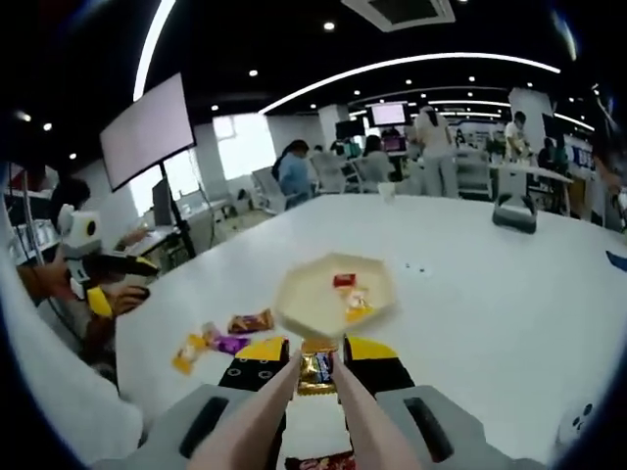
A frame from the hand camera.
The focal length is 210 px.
The estimated depth of the spot at (372,209) from the camera is 79.4 cm.
The gold-wrapped candy at pixel (314,371) and the spot at (405,115) sit about 299.6 cm from each other.
Measured point to point, the beige hexagonal container at pixel (295,303) and the spot at (372,209) are 55.6 cm apart.
The distance from the camera to the gold-wrapped candy at pixel (314,371) is 8.7 cm.
The distance between the lens and the beige hexagonal container at pixel (295,303) is 36.5 cm.
Comparing the spot at (335,418) and the spot at (448,206), the smaller distance from the camera belongs to the spot at (335,418).
Of the spot at (265,362) and the spot at (428,352), the one sitting further away is the spot at (428,352).
